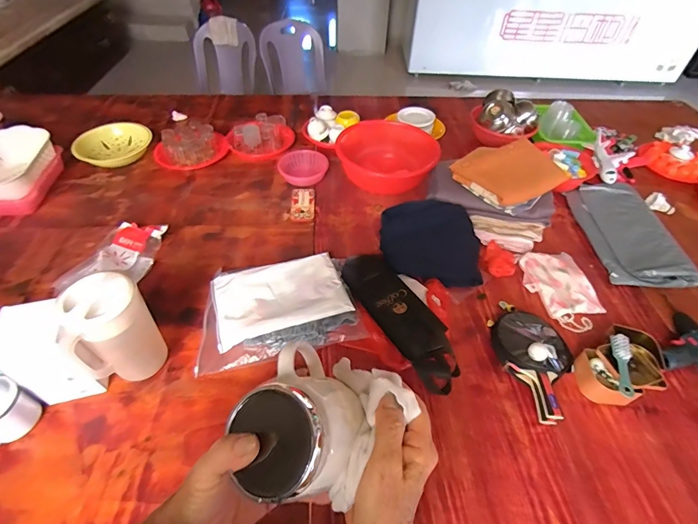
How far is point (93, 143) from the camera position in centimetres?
141.2

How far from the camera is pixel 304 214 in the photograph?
119.7cm

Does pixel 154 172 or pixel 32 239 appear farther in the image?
pixel 154 172

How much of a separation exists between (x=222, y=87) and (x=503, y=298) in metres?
2.096

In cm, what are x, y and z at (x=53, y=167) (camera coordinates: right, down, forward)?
(-100.8, -32.1, 129.6)

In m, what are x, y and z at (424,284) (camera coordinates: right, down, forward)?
(0.196, 0.057, 0.980)

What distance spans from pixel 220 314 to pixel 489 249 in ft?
2.469

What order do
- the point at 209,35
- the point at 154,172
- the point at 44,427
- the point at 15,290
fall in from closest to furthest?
the point at 44,427 < the point at 15,290 < the point at 154,172 < the point at 209,35

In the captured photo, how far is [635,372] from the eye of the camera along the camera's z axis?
800 millimetres

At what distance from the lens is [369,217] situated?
120.1 cm

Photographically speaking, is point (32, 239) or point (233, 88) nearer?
point (32, 239)

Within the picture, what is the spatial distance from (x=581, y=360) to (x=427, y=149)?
803 millimetres

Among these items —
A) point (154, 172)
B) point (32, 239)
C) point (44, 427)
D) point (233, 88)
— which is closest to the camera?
point (44, 427)

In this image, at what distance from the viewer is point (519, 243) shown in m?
1.087

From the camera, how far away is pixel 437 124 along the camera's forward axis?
1.533 m

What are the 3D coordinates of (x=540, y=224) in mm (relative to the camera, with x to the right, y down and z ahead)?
(542, -107, 1075)

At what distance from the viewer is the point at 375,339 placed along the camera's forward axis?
0.851 m

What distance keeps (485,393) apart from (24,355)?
0.905 metres

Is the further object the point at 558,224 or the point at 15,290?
the point at 558,224

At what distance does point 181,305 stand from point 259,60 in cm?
180.4

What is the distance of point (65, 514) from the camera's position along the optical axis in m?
0.644

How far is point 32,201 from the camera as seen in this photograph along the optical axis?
3.851 feet

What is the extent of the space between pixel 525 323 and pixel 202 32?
7.342ft
